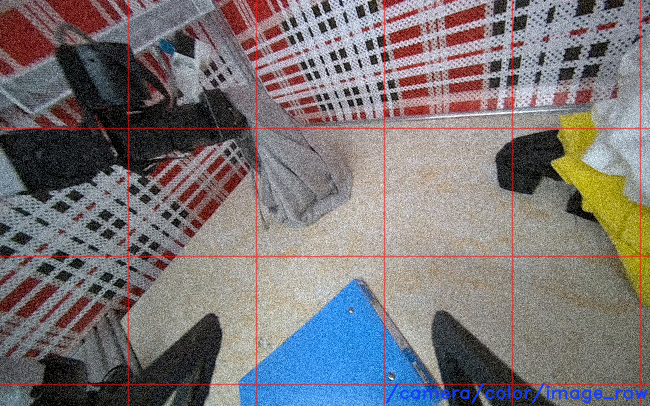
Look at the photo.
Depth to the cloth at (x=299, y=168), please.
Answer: That's 42.9 centimetres.
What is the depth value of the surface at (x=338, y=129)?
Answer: Estimated at 70.0 centimetres.
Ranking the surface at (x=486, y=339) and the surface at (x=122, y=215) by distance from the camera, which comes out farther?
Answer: I'd go with the surface at (x=122, y=215).
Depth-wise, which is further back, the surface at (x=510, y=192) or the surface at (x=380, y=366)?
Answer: It would be the surface at (x=510, y=192).
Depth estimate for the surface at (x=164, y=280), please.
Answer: Roughly 57.9 centimetres.
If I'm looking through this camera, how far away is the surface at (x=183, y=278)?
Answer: 55.2 centimetres.
